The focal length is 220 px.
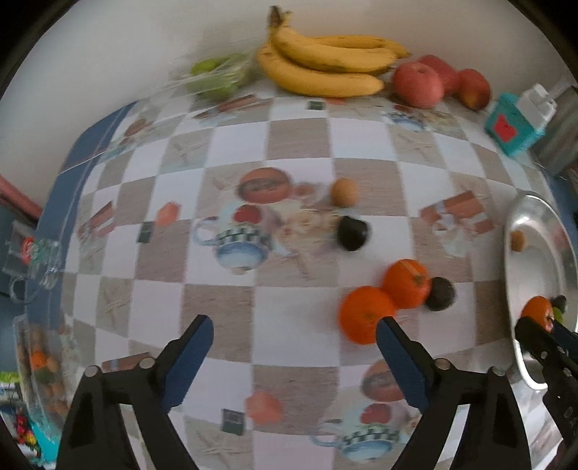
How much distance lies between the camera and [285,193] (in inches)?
7.76

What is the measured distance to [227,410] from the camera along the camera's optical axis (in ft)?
0.480

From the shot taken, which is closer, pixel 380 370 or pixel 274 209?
pixel 380 370

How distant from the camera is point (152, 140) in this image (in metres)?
0.241

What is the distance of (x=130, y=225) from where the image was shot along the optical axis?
205 mm

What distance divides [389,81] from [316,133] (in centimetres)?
19.6

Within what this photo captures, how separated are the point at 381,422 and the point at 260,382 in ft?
0.350

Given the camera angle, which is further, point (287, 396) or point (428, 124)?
point (428, 124)

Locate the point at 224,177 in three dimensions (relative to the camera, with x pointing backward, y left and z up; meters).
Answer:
(-0.208, 0.069, 0.078)

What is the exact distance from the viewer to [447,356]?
0.469 feet

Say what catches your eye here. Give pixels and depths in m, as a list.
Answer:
- dark fruit [439,294]: 0.143 m
- worktop [217,297]: 0.175 m

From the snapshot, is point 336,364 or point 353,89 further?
point 353,89

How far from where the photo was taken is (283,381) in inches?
5.97

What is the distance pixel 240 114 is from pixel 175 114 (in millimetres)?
125

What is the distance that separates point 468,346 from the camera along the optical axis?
142 mm

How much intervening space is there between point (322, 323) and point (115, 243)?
246 mm

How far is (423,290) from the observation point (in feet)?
0.445

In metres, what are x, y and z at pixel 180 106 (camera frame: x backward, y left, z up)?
(-0.266, 0.181, 0.239)
